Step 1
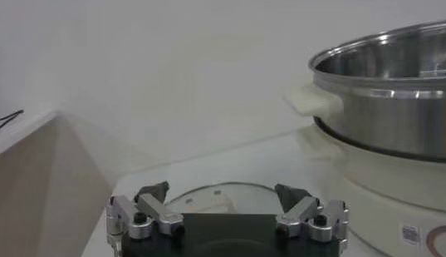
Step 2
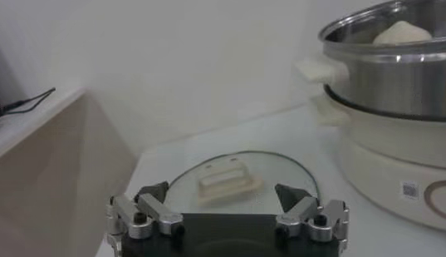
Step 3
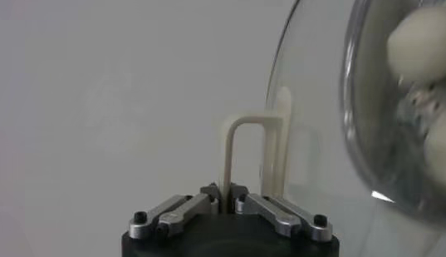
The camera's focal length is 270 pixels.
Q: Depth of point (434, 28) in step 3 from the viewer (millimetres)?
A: 259
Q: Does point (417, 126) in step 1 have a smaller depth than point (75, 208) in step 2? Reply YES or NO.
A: YES
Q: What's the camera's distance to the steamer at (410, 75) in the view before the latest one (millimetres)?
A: 242
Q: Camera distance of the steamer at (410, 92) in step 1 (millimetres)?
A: 221
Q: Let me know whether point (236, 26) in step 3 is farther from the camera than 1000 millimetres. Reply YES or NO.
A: NO
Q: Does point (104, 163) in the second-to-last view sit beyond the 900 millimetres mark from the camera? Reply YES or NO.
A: NO
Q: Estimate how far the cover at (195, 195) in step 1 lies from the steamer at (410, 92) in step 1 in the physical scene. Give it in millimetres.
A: 386
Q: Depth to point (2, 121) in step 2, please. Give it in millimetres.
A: 535
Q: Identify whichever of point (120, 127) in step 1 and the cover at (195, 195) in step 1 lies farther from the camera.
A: point (120, 127) in step 1
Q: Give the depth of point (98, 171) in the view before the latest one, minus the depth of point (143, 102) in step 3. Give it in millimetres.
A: 210
